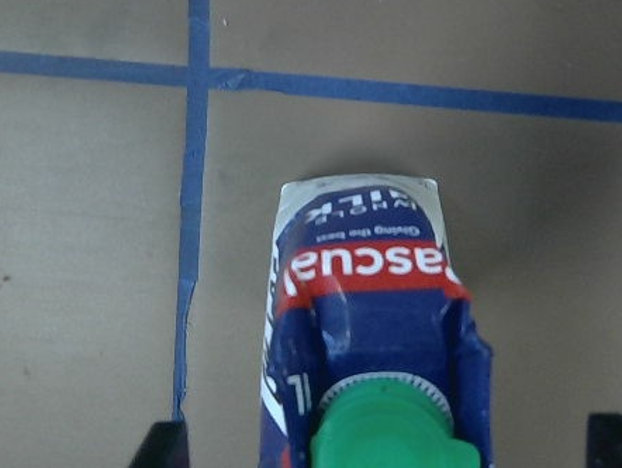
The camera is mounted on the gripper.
How far away from the viewer does the spot at (211, 137) sit? 31.4 cm.
how far is the spot at (372, 4) from the spot at (443, 155) in real life 7.8 cm.
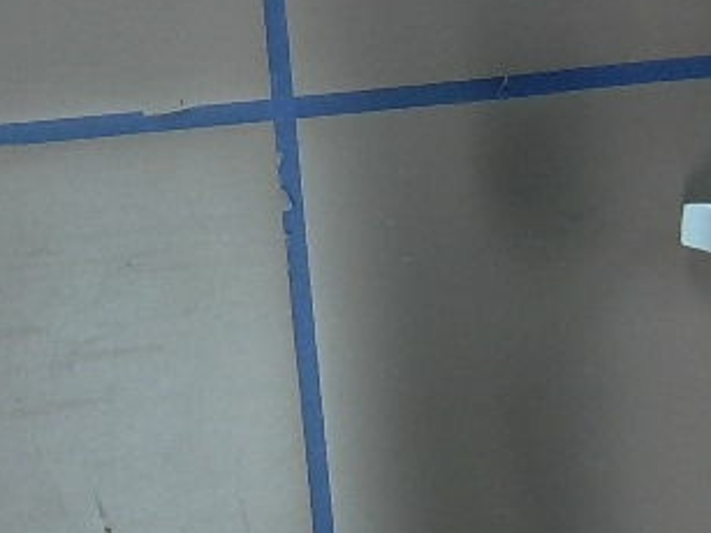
How far away from the viewer does the spot at (75, 144) sit? 48.9 cm.
how far is the spot at (600, 91) from the spot at (397, 311) in real life 13.6 cm.
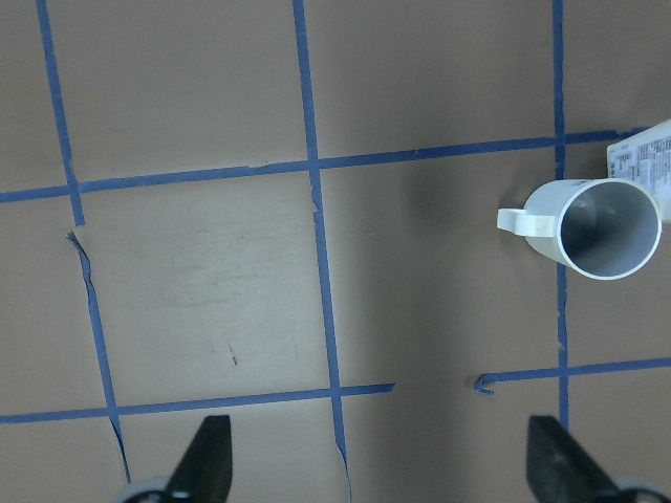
How far away from the viewer does the spot at (214, 102) sit? 46.8 cm.
how far is the spot at (471, 316) from the spot at (485, 125) in real life 19.2 cm.
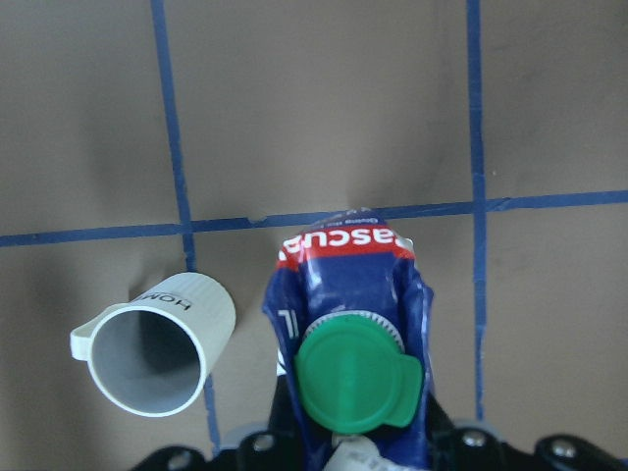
How far away from the viewer does the spot at (114, 393) sit? 32.4 cm.
how far is the spot at (177, 185) from the spot at (403, 173) in real life 18.9 cm.
